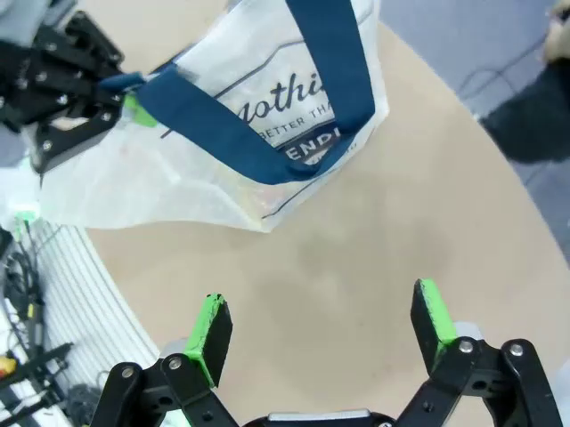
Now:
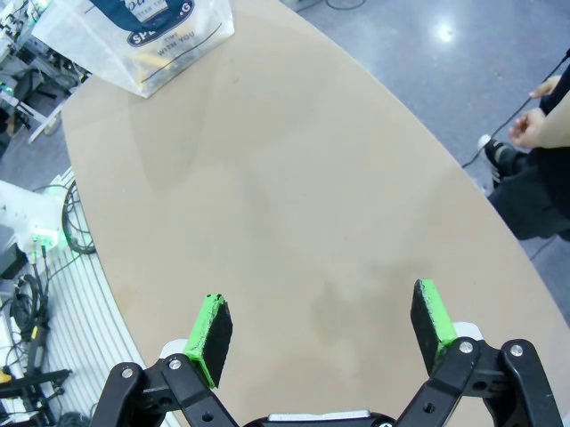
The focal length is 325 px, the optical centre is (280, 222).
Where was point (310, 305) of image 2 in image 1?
[309, 258]
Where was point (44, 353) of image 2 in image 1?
[43, 329]
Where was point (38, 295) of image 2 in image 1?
[28, 272]
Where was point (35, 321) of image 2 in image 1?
[29, 298]
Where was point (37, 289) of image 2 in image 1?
[27, 265]
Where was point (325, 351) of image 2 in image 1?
[328, 305]
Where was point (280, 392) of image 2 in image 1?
[285, 349]
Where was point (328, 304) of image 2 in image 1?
[328, 256]
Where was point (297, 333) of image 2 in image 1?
[298, 288]
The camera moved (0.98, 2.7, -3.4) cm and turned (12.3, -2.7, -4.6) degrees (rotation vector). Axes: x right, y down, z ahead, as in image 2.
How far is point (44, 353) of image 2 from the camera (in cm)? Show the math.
Match in image 1: (43, 329)
Lens distortion: too large to triangulate
Estimated depth ≈ 75.7 cm
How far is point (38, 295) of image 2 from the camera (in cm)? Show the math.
Match in image 1: (28, 272)
Lens distortion: too large to triangulate
Estimated depth ≈ 78.7 cm
